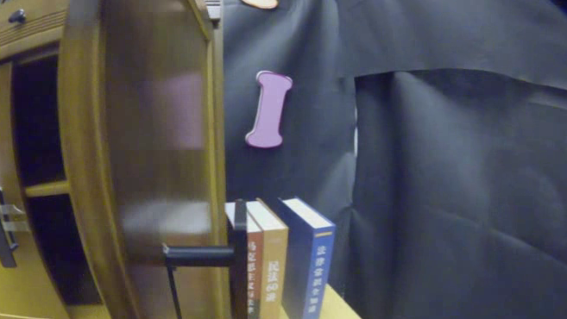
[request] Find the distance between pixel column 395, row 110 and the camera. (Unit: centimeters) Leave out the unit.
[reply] 80.4
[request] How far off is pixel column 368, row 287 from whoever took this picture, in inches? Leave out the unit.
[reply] 37.7
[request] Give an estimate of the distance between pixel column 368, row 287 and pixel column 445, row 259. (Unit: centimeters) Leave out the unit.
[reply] 45.6
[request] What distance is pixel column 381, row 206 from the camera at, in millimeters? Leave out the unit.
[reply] 939
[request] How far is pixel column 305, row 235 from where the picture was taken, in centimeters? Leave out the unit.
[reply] 45.1
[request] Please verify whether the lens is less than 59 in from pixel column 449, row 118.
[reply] Yes
